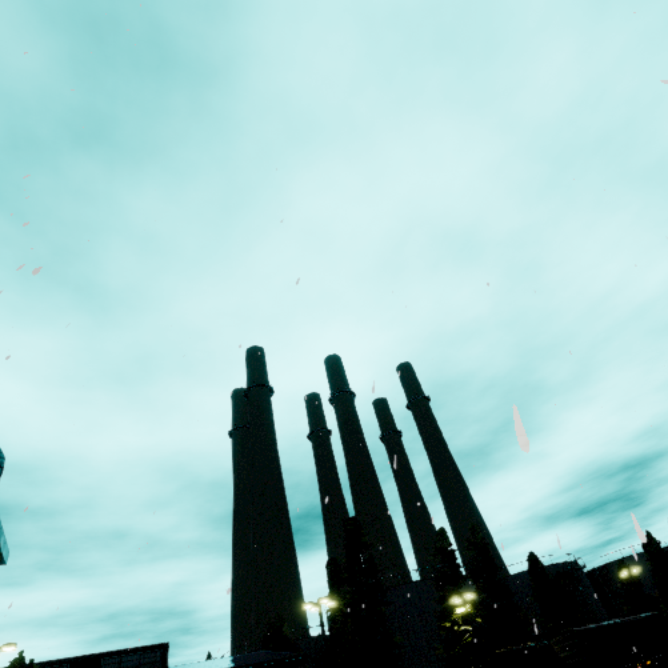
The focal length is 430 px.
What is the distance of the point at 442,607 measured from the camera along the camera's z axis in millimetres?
46529

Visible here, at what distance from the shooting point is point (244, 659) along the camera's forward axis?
35.7 m

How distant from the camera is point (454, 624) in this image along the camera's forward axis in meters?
40.2

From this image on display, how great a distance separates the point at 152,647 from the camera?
32.4m

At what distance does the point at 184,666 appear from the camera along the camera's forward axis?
124ft

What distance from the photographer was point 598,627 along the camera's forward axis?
34.8 meters

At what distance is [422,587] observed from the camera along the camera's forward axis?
156ft

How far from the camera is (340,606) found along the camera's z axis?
4401 centimetres

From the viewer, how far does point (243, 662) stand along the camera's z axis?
3355 centimetres
